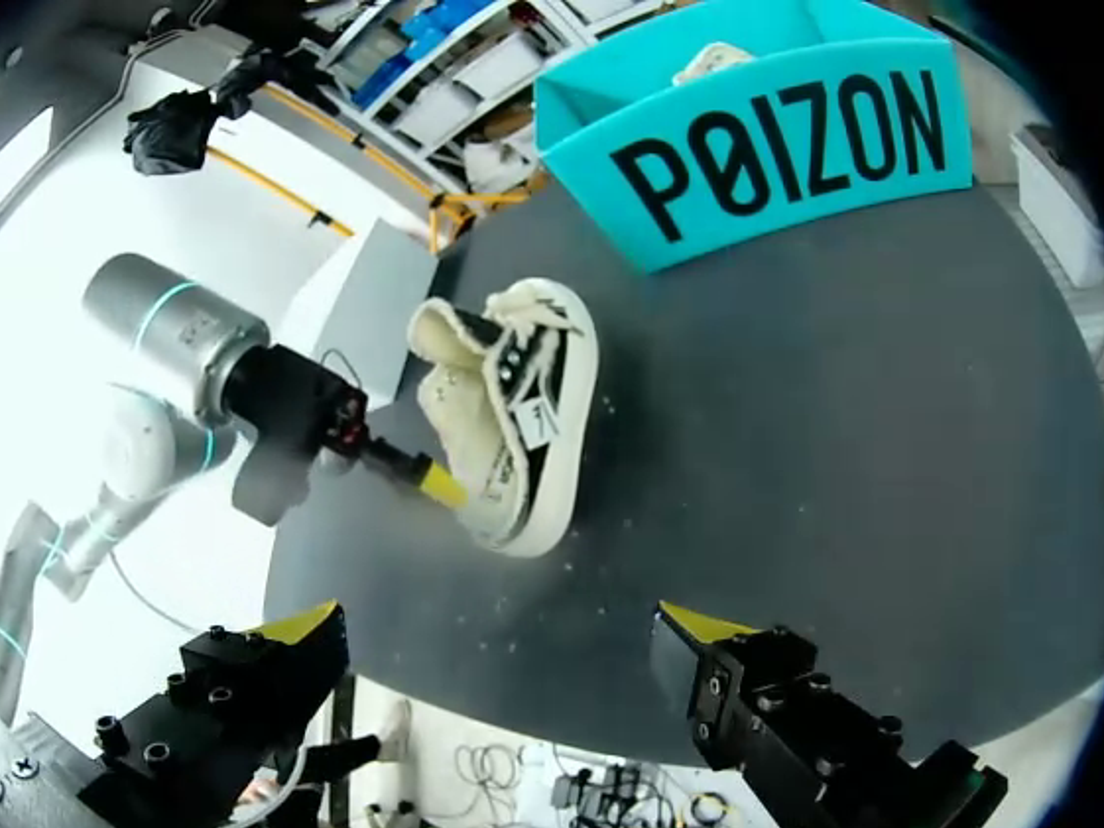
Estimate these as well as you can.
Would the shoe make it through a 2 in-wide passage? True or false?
false

